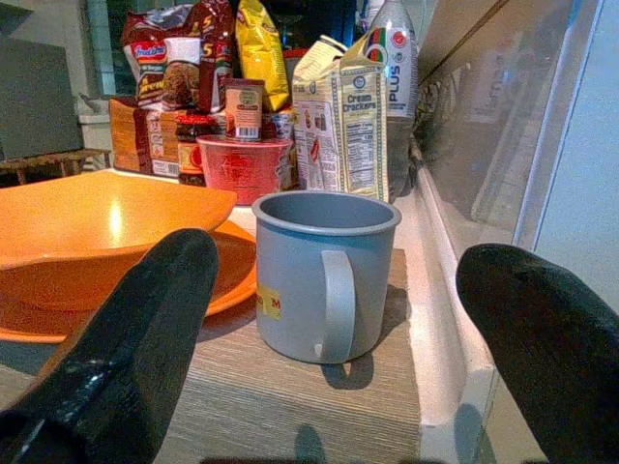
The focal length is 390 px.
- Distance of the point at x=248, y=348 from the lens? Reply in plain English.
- 21 cm, roughly.
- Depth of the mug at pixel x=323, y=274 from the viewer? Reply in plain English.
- Depth: 18 cm.
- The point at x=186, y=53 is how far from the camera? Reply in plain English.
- The camera is 60 cm from the point at x=186, y=53.
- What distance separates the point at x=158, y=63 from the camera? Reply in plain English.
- Around 63 cm.
